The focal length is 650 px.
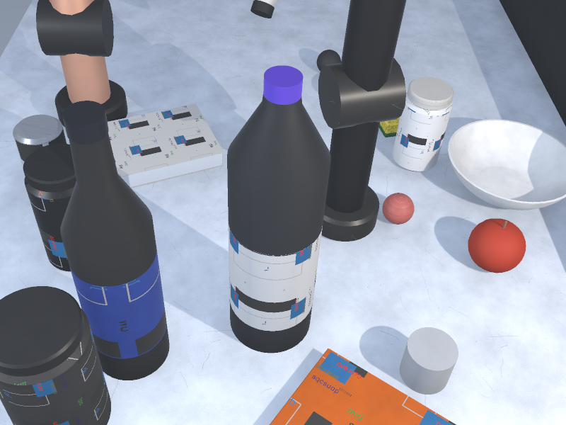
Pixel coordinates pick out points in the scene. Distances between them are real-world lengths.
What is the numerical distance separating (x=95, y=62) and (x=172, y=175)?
186mm

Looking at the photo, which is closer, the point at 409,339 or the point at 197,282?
the point at 409,339

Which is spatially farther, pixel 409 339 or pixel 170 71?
pixel 170 71

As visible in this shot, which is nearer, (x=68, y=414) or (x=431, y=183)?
(x=68, y=414)

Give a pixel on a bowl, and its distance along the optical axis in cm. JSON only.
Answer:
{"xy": [509, 163], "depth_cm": 91.3}

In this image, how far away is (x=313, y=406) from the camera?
621 mm

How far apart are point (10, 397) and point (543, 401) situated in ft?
1.649

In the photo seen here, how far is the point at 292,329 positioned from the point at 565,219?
41.9cm

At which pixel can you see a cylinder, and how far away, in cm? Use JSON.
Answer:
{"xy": [428, 360], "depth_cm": 62.9}

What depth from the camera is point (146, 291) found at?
0.572 m

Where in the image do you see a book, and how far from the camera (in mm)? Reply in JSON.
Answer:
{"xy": [163, 145], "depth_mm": 876}

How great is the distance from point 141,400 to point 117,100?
46.2 cm

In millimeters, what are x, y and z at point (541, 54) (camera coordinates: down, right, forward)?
(-264, 434, 1083)

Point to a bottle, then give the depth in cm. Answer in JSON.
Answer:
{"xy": [275, 216], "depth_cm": 53.6}

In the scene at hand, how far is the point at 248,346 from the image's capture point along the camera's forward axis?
2.234 ft

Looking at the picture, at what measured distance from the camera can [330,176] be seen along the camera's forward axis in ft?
2.492

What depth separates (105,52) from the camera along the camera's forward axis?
2.775 feet

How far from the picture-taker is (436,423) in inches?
24.22

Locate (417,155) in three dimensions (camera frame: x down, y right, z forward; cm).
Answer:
(-7.7, 18.1, 87.2)

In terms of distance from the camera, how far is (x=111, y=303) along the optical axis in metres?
0.560

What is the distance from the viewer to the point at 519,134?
912 mm
